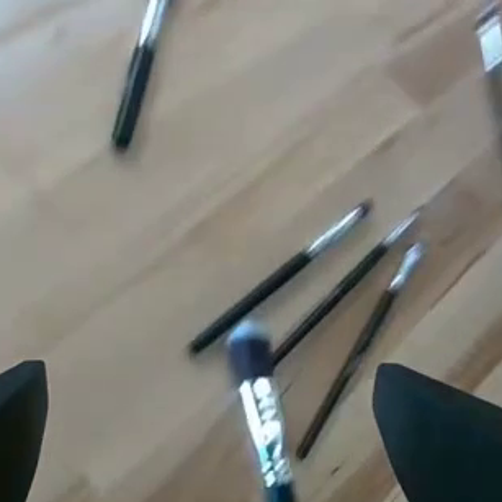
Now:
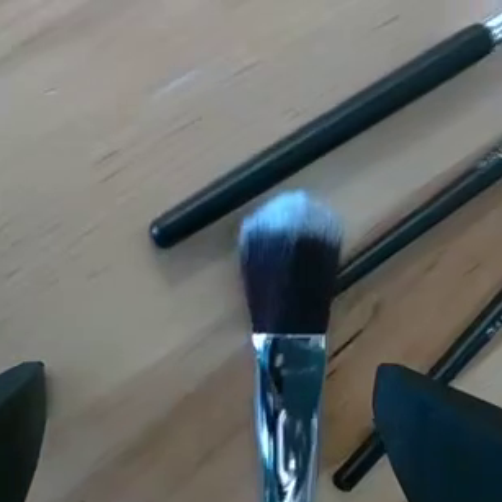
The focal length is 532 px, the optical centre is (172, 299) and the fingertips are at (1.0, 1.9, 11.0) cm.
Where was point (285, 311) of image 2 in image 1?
[253, 371]
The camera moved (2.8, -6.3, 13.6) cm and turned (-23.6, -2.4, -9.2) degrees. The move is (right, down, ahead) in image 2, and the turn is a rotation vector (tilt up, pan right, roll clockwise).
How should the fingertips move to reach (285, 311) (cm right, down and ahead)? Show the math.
In image 1: (253, 371)
Lens distortion: small
With the camera's turn undone = (253, 371) rotated by (23.6, 2.4, 9.2) degrees = (284, 163)
Disparity in y = 163 - 311 = -148 px
Pixels from centre = 163 - 299 = -136 px
Depth = (focal length * move down - pixels from centre * move ahead) / disparity = (532 * (-6.3) - (-136) * 13.6) / (-148) = (-3351.6 - (-1849.6)) / (-148) = -1502 / (-148) = 10.1 cm
Right of the camera = (x - centre x) * depth / focal length = (285 - 172) * 10.1 / 532 = 2.1 cm
Down from the camera = (y - centre y) * depth / focal length = (311 - 299) * 10.1 / 532 = 0.2 cm
Offset = (right, down, depth) - fingertips = (2.1, 0.2, 10.1) - (1.0, 1.9, 11.0) = (1.1, -1.7, -0.9) cm
Would the fingertips close on that exact spot? no
